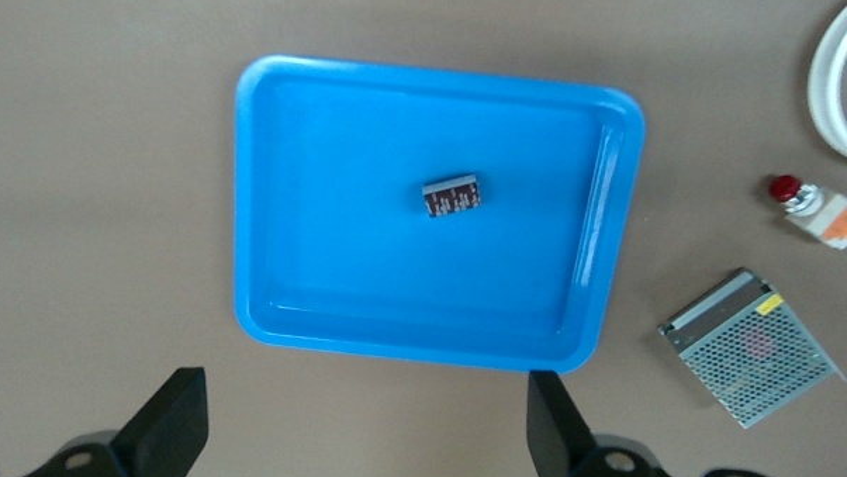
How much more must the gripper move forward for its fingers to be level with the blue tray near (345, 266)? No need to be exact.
about 35 centimeters

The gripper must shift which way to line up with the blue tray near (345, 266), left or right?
left

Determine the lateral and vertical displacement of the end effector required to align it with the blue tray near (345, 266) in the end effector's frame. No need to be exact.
left by 4 centimeters, down by 4 centimeters

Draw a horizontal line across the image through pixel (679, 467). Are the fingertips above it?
yes

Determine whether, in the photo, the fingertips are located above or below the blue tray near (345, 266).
below

